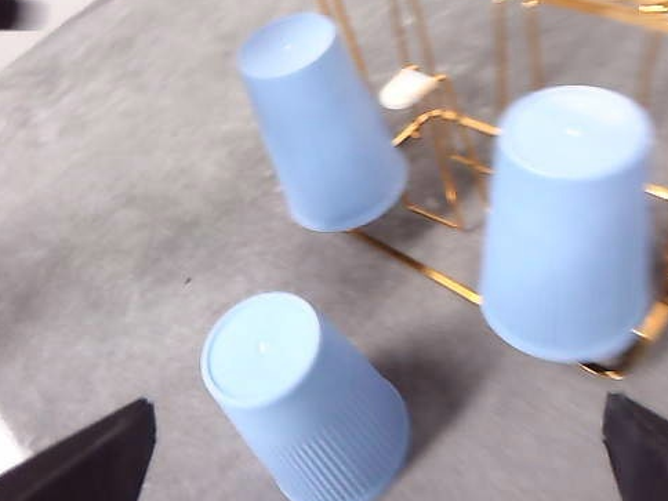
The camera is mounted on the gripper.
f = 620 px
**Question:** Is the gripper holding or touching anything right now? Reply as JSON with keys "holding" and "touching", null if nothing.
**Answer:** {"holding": null, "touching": null}

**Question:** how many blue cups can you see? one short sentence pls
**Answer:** There are three blue cups.

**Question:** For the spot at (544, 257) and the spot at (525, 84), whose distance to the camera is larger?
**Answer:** spot at (525, 84)

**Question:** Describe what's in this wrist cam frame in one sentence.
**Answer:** Light blue cups sit upside down on a grey surface and around a gold wire frame, with dark gripper fingers at the lower corners.

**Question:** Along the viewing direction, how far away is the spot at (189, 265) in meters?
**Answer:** 0.474

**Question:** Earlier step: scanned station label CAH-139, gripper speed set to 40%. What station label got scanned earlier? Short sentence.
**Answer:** The scanned station label was CAH-139.

